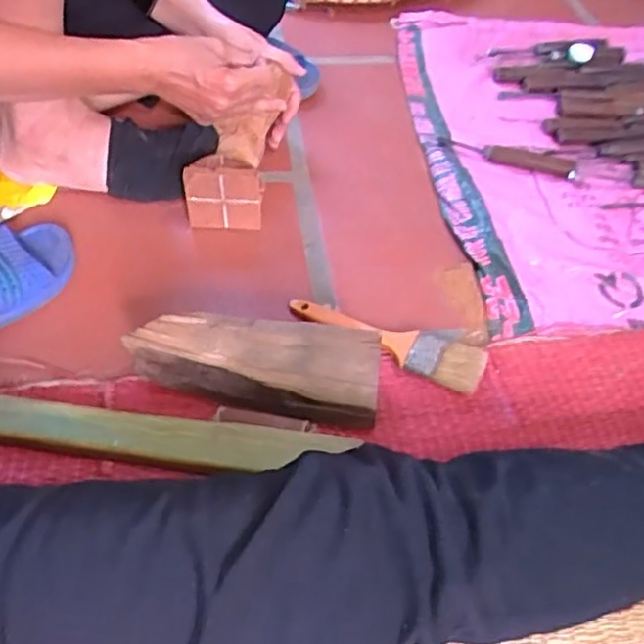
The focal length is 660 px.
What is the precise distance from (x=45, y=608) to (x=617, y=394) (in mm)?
451

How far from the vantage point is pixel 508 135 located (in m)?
0.793

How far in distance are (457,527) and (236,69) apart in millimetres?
450

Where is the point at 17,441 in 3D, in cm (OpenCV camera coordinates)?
(-22.9, 9.0, 49.8)

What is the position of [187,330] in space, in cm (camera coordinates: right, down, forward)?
(-10.4, 0.6, 51.3)

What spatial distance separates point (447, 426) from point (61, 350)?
333mm

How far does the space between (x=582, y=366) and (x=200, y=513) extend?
365mm

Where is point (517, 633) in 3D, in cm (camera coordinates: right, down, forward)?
(11.9, 19.0, 40.4)

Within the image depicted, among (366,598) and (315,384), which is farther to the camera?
(315,384)

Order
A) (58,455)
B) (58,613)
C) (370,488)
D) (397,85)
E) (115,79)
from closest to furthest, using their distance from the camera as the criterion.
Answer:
(58,613), (370,488), (58,455), (115,79), (397,85)

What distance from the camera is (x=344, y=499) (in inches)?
14.44

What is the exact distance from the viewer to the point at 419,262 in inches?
26.03

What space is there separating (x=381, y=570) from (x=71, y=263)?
419 mm

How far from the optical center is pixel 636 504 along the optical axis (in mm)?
418

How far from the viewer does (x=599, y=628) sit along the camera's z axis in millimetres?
438

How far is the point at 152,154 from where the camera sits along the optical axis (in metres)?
0.679

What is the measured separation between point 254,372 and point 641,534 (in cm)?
28.5

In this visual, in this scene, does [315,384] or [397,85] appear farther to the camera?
[397,85]

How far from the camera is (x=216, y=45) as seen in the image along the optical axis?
0.616 m

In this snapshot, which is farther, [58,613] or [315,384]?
[315,384]

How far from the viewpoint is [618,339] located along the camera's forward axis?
0.588 meters

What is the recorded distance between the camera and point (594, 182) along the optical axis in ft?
2.408

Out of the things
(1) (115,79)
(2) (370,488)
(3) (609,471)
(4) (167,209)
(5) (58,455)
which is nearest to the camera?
(2) (370,488)
